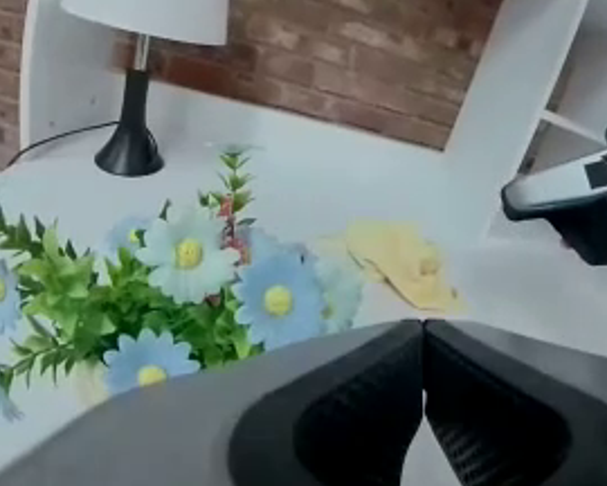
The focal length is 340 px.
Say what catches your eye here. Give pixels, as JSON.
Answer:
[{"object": "flowers", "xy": [138, 291]}]

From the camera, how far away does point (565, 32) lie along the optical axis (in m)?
0.337

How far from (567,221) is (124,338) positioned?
30.6 centimetres

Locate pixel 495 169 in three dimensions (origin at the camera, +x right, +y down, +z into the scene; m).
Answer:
(0.326, -0.117, 0.509)

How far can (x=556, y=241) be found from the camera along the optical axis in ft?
2.031

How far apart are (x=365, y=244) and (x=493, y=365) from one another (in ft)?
1.349

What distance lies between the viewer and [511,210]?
22.7cm

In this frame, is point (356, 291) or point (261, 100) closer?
point (356, 291)

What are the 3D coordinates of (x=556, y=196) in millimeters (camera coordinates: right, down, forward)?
(182, -26, 201)

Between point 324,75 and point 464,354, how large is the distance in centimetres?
68.6

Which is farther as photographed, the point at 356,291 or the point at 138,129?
the point at 138,129

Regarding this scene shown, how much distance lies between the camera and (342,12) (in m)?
0.580

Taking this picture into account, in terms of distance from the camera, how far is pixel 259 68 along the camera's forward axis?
2.128 feet

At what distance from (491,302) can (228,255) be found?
1.294ft

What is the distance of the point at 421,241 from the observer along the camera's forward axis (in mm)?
398

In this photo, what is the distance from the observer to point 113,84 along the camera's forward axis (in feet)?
1.898

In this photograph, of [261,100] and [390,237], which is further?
[261,100]

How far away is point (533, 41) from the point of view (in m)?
0.406
